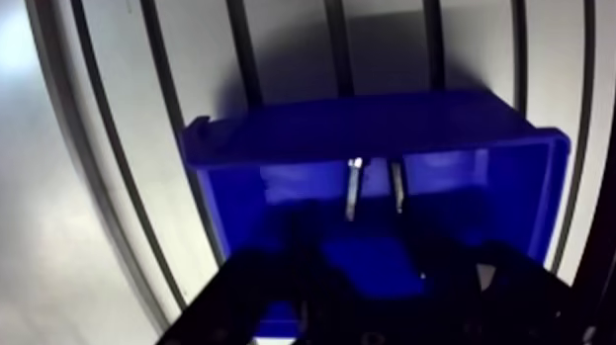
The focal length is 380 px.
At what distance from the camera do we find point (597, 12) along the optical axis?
6.22 inches

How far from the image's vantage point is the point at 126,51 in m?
0.20

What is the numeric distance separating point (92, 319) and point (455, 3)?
15.28 inches

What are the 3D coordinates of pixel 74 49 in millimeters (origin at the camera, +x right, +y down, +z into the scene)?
(-146, -78, 197)

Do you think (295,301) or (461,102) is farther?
(461,102)

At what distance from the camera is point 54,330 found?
32.8 centimetres

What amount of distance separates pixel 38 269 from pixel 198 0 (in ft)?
0.94

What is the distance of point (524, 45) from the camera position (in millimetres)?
178

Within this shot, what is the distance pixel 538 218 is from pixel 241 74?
0.17 meters

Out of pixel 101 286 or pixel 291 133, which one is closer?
pixel 291 133

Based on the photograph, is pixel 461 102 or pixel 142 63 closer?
pixel 461 102

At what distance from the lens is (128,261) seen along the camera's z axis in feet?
0.87

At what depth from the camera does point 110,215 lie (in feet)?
0.82

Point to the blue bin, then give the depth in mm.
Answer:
(519, 182), 162 mm

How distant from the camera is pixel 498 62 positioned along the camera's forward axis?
0.18 meters

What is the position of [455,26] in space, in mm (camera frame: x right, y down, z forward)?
(77, -76, 176)

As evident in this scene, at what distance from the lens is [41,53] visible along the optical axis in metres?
0.19

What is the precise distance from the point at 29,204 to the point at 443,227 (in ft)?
1.01
